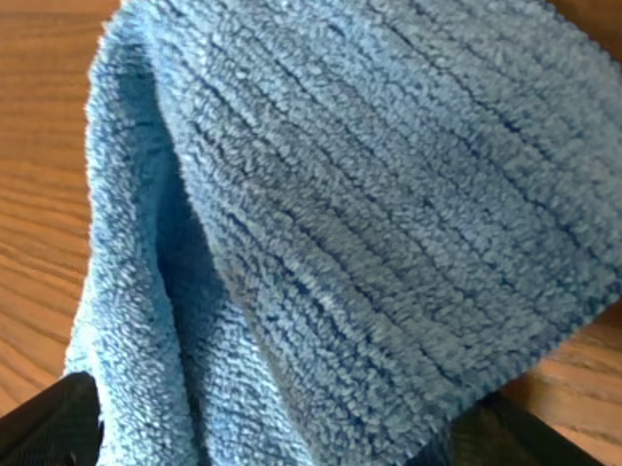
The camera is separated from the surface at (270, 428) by 13.8 cm.
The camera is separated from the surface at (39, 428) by 6.9 cm.
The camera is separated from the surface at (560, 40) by 11.1 cm.
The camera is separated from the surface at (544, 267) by 10.0 cm.
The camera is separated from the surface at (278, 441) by 13.7 cm.
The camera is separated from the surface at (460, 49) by 11.2 cm.
